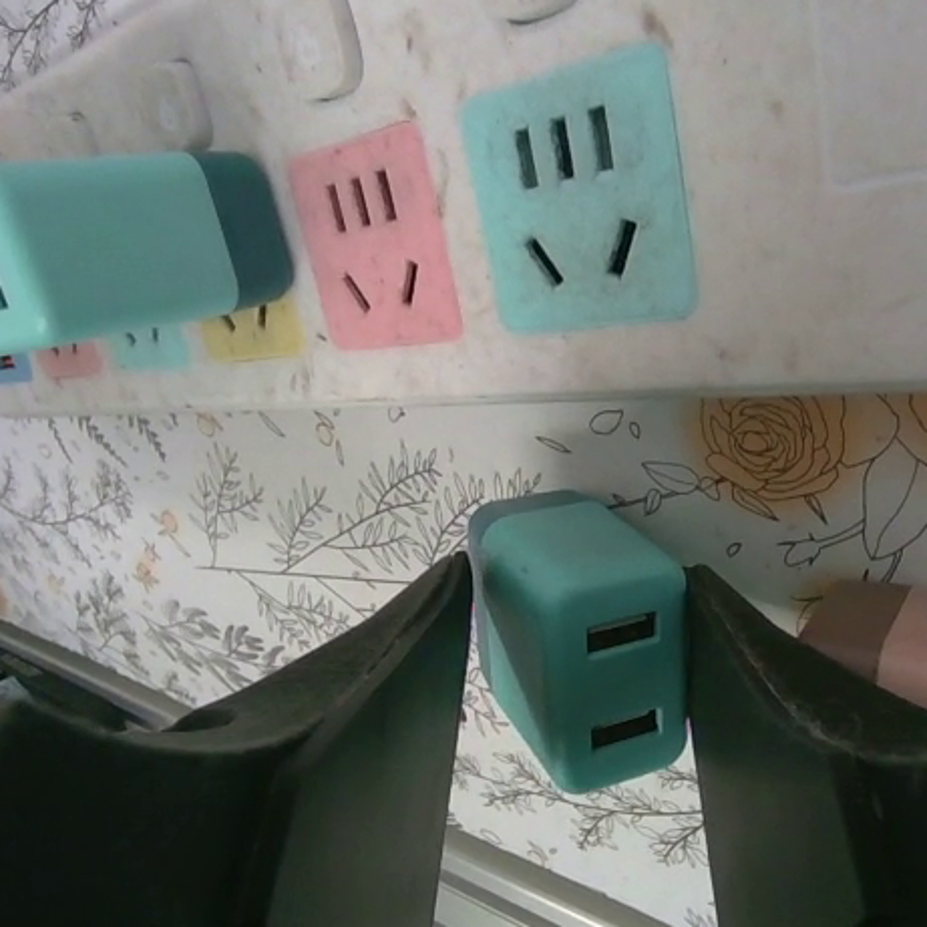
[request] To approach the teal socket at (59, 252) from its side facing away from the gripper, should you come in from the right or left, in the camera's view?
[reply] left
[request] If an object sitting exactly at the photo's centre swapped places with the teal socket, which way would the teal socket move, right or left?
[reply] right
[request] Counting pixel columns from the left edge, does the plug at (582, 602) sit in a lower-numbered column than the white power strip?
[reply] yes
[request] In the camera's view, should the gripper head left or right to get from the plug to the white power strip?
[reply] right
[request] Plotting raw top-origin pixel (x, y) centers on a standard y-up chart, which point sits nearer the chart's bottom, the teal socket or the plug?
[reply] the teal socket
